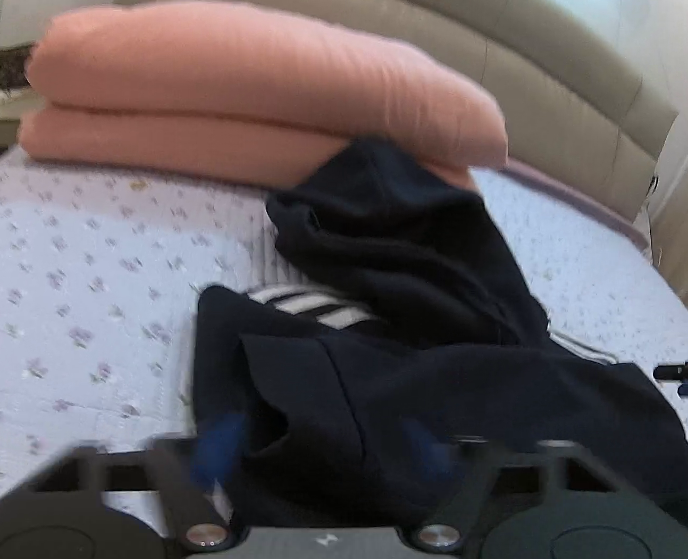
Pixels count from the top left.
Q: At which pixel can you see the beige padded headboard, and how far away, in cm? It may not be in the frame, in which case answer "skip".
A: (513, 35), 90.9 cm
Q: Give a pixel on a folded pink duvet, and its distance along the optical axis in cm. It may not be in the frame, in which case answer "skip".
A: (250, 90), 37.6 cm
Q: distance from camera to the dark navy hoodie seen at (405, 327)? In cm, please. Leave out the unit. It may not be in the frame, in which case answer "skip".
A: 30.3
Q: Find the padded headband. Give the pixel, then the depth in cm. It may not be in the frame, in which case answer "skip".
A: skip
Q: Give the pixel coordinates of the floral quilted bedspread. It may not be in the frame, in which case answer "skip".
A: (33, 275)
